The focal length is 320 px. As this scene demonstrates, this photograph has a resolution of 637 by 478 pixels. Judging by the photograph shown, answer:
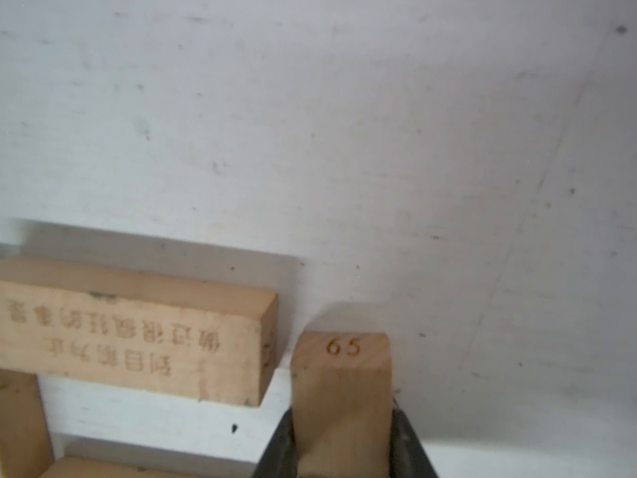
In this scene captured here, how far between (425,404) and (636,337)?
0.179 feet

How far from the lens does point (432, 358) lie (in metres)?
0.08

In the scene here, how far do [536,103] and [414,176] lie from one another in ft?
0.09

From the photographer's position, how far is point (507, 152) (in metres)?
0.07

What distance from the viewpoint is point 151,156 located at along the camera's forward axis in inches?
3.03

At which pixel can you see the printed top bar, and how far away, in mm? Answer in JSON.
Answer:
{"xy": [117, 340], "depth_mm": 76}

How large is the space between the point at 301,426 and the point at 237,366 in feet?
0.07

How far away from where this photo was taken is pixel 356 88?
6.8cm

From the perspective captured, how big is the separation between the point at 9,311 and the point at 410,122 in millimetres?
99

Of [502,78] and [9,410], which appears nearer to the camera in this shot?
[502,78]

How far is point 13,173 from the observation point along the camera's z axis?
0.08 m

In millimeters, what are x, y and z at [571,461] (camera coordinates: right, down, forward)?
(73, 59, 85)

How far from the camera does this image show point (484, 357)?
80 mm

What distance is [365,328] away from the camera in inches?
3.24

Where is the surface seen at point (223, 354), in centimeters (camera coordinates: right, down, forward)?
(-2.1, 2.5, 7.4)

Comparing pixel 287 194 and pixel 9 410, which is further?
pixel 9 410

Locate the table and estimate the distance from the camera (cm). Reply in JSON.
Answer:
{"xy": [377, 112], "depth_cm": 6.8}

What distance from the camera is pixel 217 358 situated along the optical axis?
74 mm
